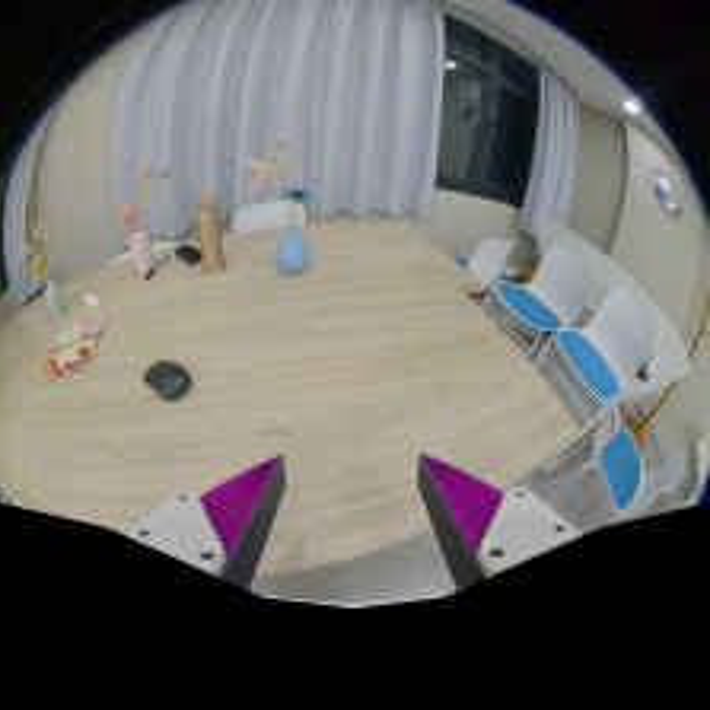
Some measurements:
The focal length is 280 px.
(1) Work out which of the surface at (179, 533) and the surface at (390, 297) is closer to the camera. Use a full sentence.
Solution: The surface at (179, 533) and the surface at (390, 297) differ in depth, and the closer of them is the surface at (179, 533).
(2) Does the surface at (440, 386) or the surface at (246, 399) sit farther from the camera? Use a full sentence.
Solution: Depth comparison of the surface at (440, 386) and the surface at (246, 399): the farther is the surface at (440, 386).
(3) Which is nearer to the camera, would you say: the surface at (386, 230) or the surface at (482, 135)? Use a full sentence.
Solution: Of the surface at (386, 230) and the surface at (482, 135), the camera is closer to the surface at (386, 230).
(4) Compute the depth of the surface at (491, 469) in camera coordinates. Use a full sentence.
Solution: The camera sees the surface at (491, 469) at a depth of 35.0 centimeters.
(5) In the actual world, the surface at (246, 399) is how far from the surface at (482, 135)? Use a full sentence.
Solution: Between the surface at (246, 399) and the surface at (482, 135), the distance is 219.6 centimeters.
